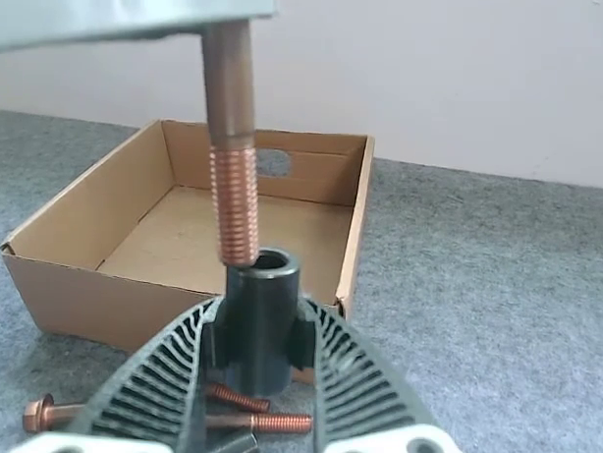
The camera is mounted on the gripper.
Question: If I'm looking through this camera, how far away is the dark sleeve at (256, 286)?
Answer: In camera coordinates, the dark sleeve at (256, 286) has a depth of 10.6 centimetres.

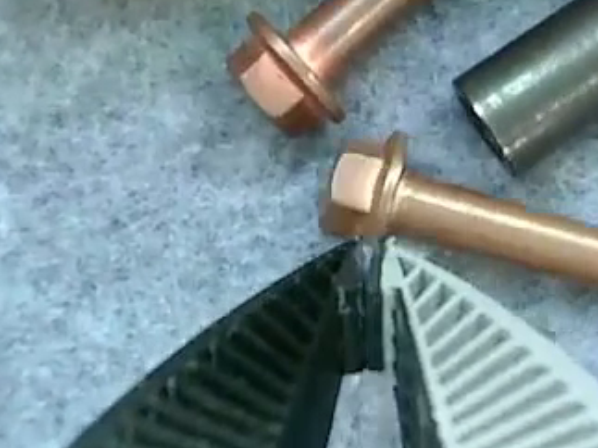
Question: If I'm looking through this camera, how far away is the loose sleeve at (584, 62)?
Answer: In camera coordinates, the loose sleeve at (584, 62) has a depth of 11.1 centimetres.

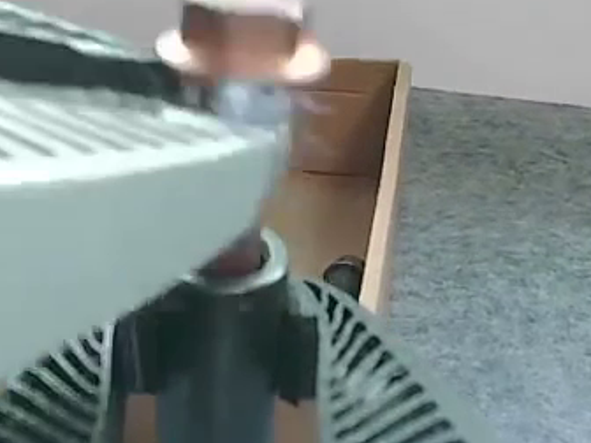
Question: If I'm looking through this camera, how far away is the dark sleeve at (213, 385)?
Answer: In camera coordinates, the dark sleeve at (213, 385) has a depth of 11.6 centimetres.

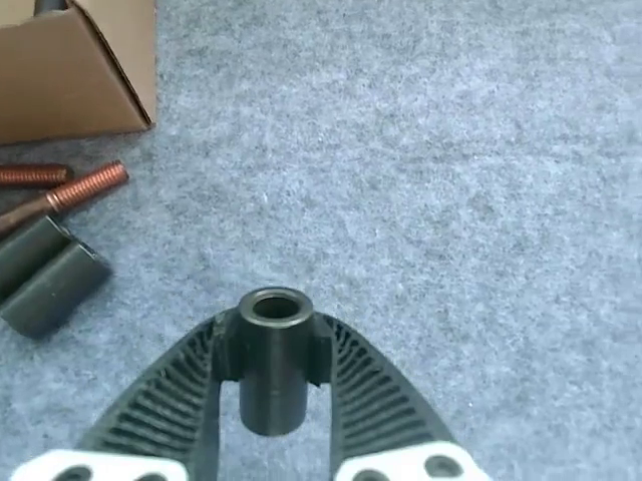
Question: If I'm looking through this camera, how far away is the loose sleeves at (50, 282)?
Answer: In camera coordinates, the loose sleeves at (50, 282) has a depth of 15.8 centimetres.

